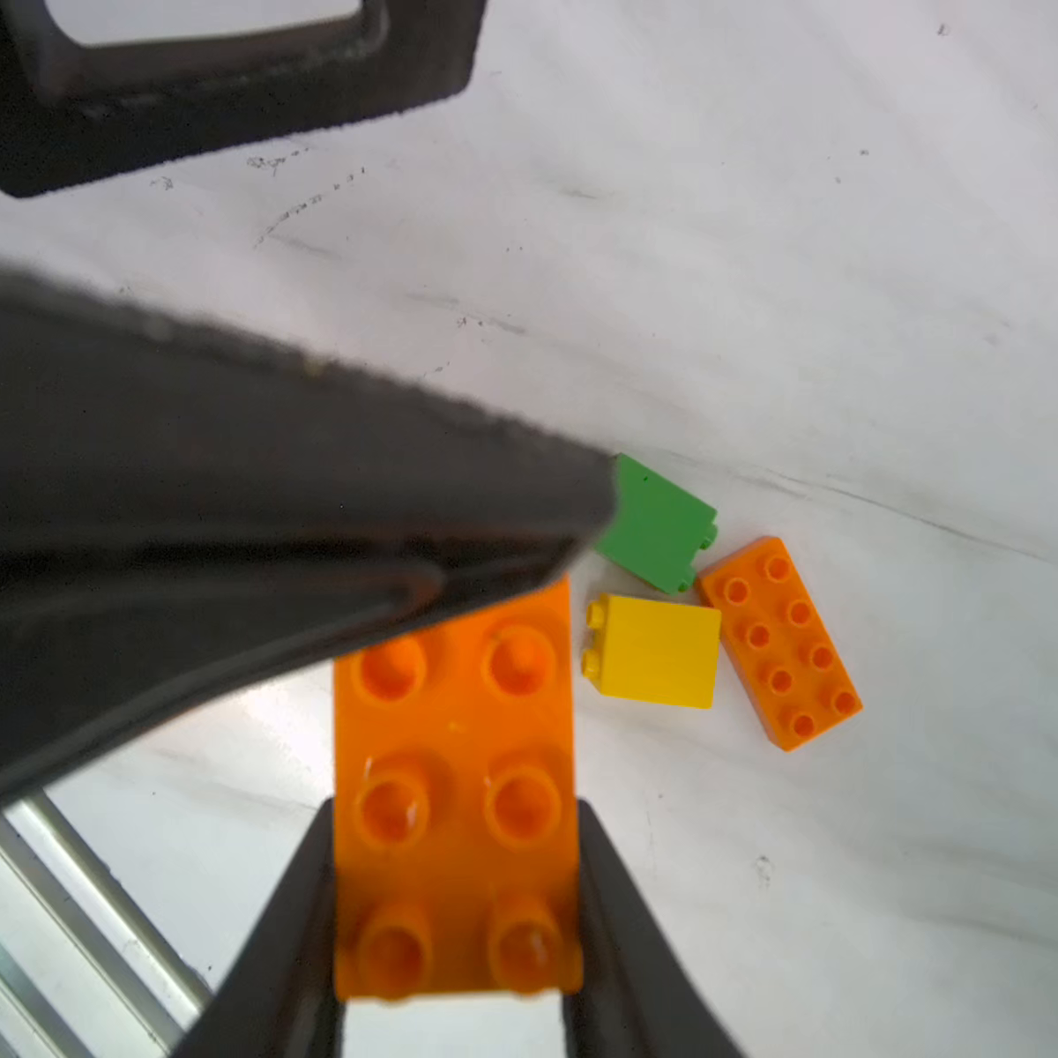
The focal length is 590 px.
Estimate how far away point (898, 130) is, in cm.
22.1
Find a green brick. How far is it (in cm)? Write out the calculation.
Position in the image: (659, 534)
Opposite edges: (626, 569), (674, 484)
Span in the image = √((674 − 626)² + (569 − 484)²) = 98 px
Real span ≈ 3.1 cm
Depth = focal length × real span ÷ span in the image = 590 × 3.1 ÷ 98 = 18.7 cm
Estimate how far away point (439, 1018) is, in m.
0.212
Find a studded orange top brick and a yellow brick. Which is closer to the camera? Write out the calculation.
Studded orange top brick: at (452, 703), depth ≈ 7.7 cm
Yellow brick: at (652, 655), depth ≈ 19.9 cm
Compare the depths: 7.7 < 19.9
Closer: studded orange top brick
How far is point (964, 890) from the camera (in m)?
0.216
